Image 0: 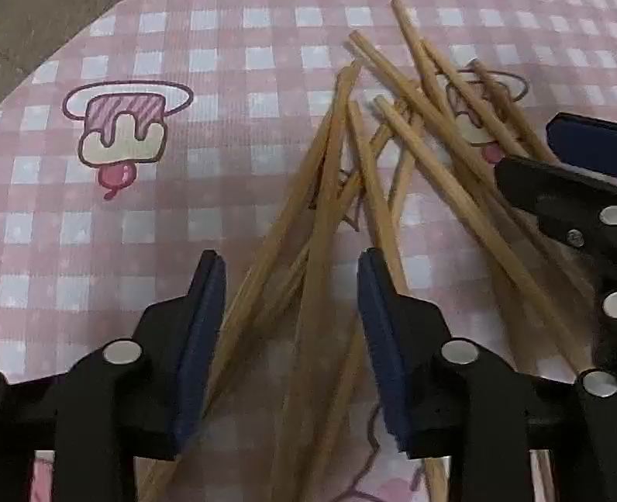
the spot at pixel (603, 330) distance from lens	8.7 cm.
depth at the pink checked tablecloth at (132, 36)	18.6 cm.
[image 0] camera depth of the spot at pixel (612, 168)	13.0 cm.
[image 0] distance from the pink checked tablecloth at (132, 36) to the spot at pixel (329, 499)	19.9 cm.
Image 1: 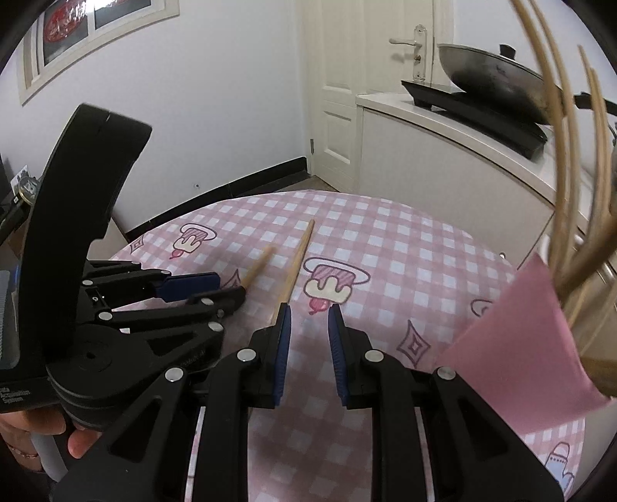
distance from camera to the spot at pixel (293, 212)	24.6 cm.
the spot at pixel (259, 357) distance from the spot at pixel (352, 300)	10.6 cm.
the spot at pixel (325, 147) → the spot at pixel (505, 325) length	150.9 cm.
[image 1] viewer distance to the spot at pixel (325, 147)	140.5 cm.
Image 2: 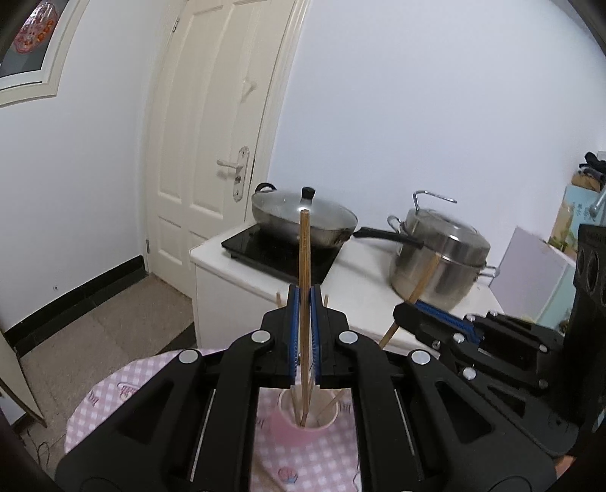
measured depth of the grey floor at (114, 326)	96.2 cm.
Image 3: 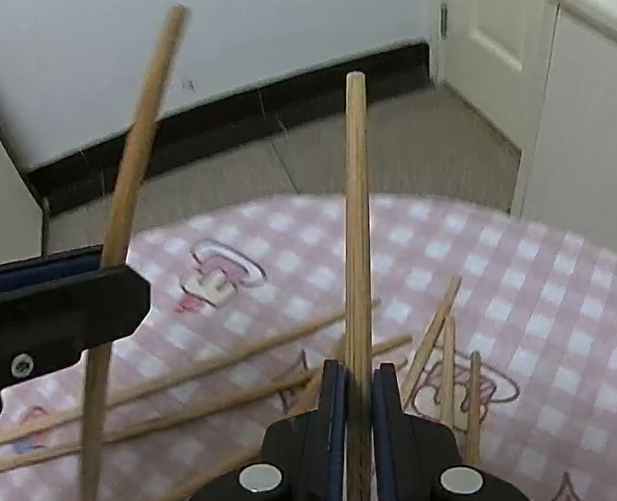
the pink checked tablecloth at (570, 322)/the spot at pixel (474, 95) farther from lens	The spot at pixel (474, 95).
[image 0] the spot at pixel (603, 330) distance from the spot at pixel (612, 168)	6.9 cm.
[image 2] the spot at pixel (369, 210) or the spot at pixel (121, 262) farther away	The spot at pixel (121, 262).
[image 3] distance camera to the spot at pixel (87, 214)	150.0 cm.
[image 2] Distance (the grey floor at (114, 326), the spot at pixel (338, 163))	150.7 cm.
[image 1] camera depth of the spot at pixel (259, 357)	7.6 cm.
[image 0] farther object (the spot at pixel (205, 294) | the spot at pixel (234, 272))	The spot at pixel (234, 272).
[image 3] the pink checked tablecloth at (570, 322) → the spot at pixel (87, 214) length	149.4 cm.
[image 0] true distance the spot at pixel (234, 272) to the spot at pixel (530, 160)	10.2 cm.
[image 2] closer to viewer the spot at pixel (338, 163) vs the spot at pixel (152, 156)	The spot at pixel (338, 163).
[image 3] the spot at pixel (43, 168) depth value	150.0 cm.
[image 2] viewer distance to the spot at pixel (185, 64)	92.8 cm.
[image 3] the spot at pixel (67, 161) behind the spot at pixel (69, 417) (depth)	125.9 cm.
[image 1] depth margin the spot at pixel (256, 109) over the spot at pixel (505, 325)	118.8 cm.
